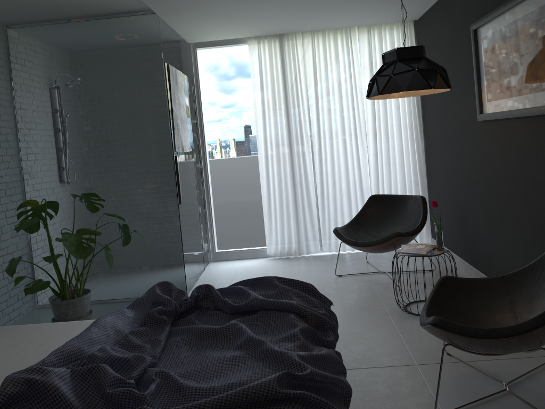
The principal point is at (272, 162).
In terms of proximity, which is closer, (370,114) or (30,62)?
(30,62)

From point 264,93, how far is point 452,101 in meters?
2.01

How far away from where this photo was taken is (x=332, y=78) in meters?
5.19

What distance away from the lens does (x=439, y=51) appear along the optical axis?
14.5 feet

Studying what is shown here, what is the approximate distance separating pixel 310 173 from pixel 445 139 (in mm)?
1511

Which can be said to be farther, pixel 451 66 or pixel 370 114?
pixel 370 114

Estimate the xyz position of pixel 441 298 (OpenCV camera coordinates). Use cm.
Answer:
(93, 75, 259)

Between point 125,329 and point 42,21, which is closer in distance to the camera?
point 125,329

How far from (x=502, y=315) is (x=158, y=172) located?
2909mm

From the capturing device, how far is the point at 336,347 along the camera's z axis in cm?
295

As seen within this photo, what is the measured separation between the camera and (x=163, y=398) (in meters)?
1.55

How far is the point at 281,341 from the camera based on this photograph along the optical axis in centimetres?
181

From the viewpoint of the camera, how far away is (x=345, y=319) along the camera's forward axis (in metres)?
3.38

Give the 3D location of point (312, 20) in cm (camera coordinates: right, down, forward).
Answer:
(40, -141, 467)

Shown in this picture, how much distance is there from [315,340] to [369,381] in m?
0.81

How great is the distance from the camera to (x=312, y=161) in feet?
17.3

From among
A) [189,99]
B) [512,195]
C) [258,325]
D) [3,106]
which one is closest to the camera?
[258,325]

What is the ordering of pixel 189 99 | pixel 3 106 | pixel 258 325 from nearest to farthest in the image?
pixel 258 325, pixel 3 106, pixel 189 99

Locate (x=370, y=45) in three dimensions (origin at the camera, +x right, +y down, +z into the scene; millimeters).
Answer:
(1072, -1282, 5133)

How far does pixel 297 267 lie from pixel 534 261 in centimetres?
266

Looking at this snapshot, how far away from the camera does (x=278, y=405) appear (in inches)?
55.8

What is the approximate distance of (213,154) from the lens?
543 cm

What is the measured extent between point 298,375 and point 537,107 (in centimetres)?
210
